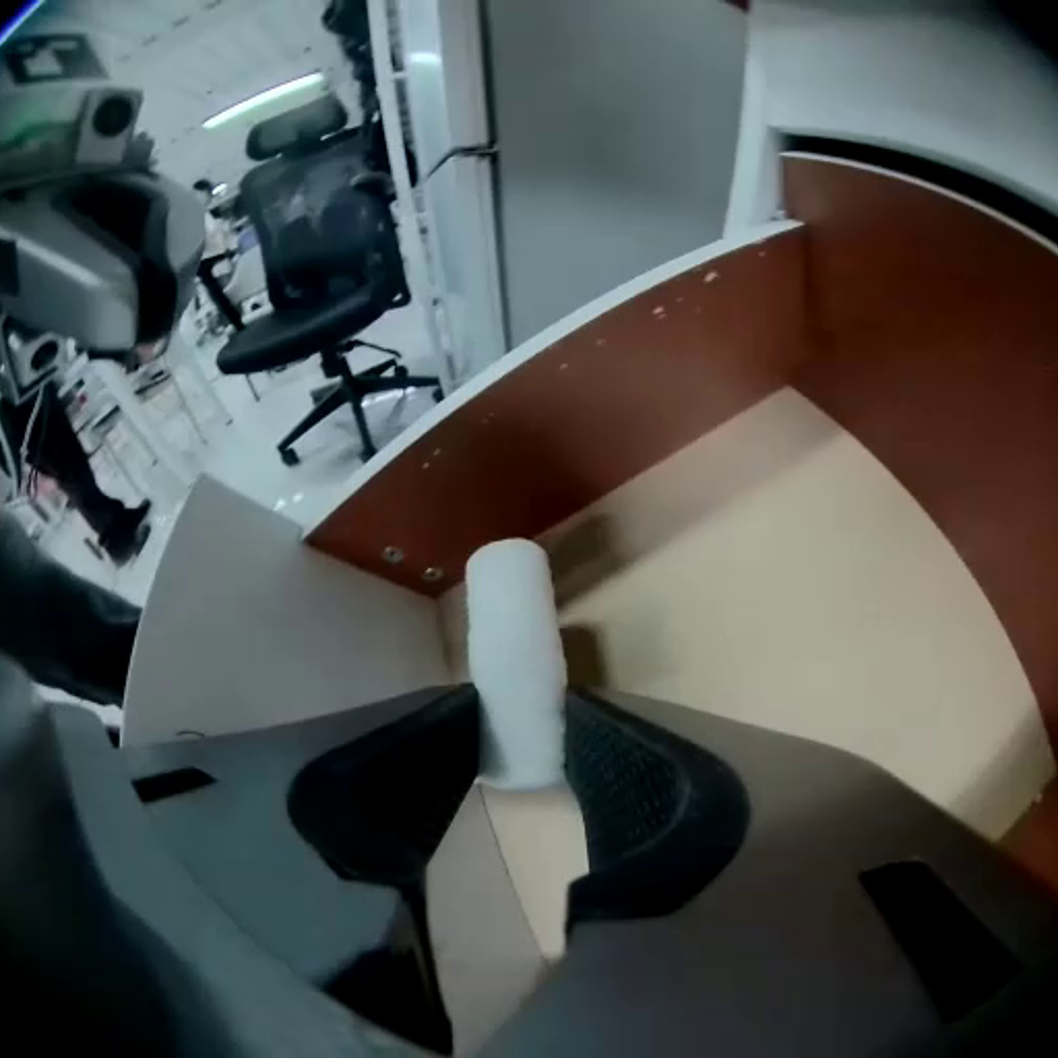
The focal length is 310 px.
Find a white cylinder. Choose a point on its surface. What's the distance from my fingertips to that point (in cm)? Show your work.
Where the fingertips would meet: at (512, 677), depth ≈ 10.7 cm
White cylinder: at (515, 647), depth ≈ 10.5 cm
Ahead = object depth - fingertip depth = 10.5 - 10.7 = -0.2 cm
Right of the fingertips ≈ 0.1 cm
Down from the fingertips ≈ -1.2 cm
Straight-line distance = sqrt(ahead^2 + right^2 + down^2) = sqrt((-0.2)^2 + 0.1^2 + (-1.2)^2) = 1.2 cm
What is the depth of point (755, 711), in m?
0.10
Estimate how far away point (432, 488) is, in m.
0.14
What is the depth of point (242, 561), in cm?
10.1
